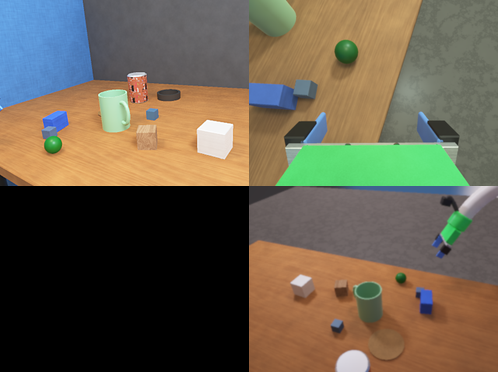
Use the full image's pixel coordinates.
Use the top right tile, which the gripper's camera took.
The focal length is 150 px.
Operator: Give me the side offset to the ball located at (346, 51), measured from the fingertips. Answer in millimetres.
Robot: Left 43 millimetres.
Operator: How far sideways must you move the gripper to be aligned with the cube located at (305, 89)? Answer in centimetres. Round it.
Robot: Left 11 centimetres.
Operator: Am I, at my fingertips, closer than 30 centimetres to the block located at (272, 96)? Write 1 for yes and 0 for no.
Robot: 1
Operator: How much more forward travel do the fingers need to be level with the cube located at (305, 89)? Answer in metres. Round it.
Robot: About 0.11 metres.
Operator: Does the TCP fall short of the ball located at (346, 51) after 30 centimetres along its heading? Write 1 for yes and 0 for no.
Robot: 0
